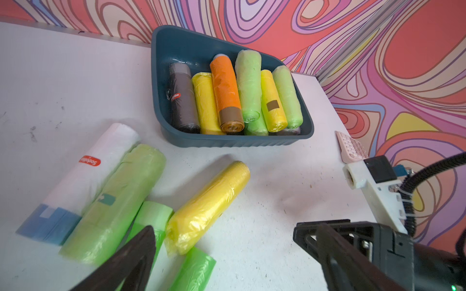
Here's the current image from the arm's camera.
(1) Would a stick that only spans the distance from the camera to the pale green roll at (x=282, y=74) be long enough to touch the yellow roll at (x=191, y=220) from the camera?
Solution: yes
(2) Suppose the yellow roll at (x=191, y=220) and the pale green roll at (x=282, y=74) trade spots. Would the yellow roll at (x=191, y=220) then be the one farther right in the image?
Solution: yes
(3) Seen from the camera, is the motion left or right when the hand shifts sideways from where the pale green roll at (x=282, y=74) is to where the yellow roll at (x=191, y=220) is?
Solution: left
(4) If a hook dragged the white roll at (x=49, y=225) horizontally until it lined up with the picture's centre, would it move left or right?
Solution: right
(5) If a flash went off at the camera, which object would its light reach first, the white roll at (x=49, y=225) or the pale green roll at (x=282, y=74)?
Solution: the white roll
